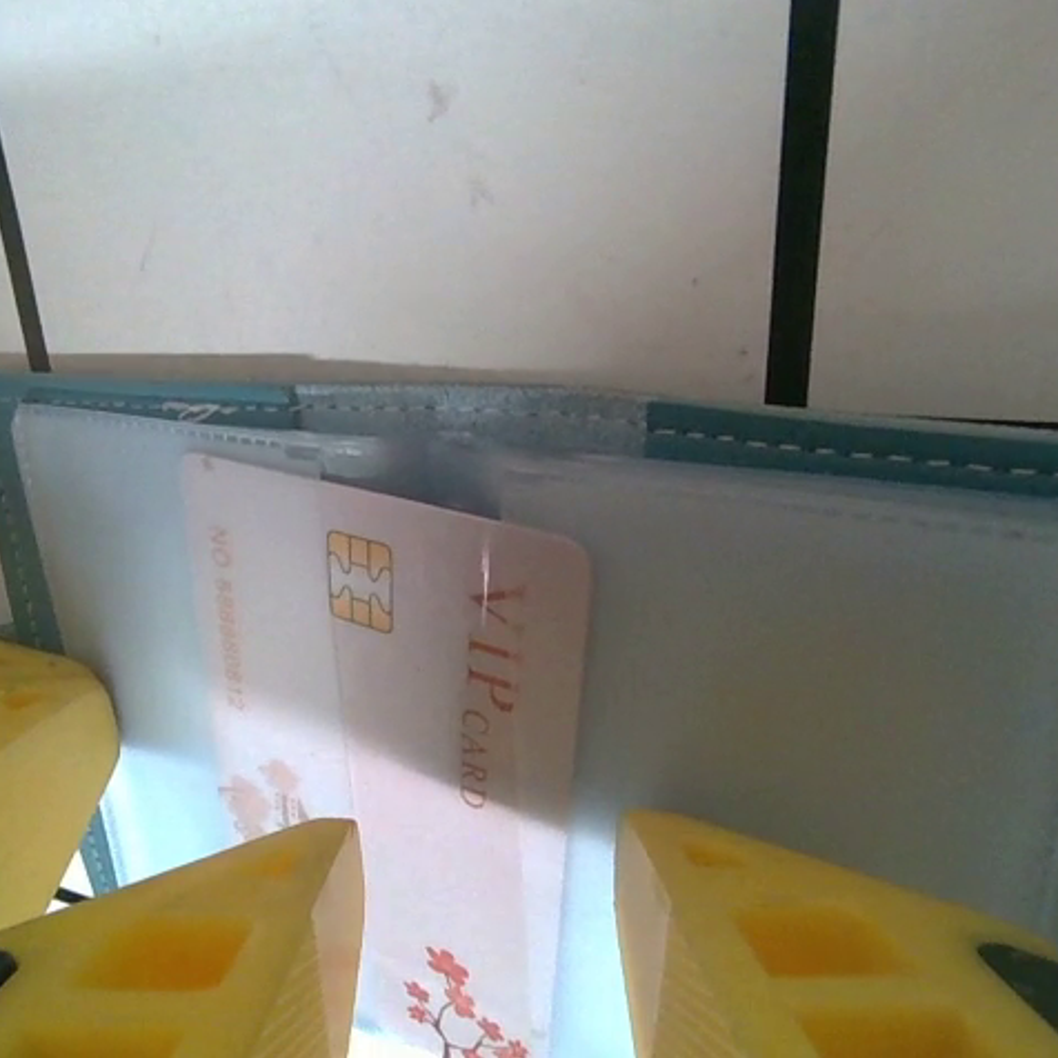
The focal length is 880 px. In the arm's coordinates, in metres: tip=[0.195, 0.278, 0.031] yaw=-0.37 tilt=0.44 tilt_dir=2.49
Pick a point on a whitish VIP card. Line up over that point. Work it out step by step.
Whitish VIP card: at (405, 665)
Where the gripper would land: (522, 808)
Gap right in the picture ≈ -0.015 m
Gap up in the picture ≈ 0.016 m
Picture right, in the arm's axes = (cos(yaw), sin(yaw)) = (cos(-0.37), sin(-0.37)) = (0.932, -0.362)
Picture up, in the arm's axes = (-sin(yaw), cos(yaw)) = (0.362, 0.932)
Move = gap right × picture right + gap up × picture up = -0.015 × (0.932, -0.362) + 0.016 × (0.362, 0.932) = (-0.008, 0.020) m
Target = tip + move = (0.195, 0.278) + (-0.008, 0.020) = (0.187, 0.298) m
Distance to move = √((-0.008)² + 0.020²) = 0.022 m
Lined up before the move (within 0.02 m)? 0.022 ≥ 0.02, so no
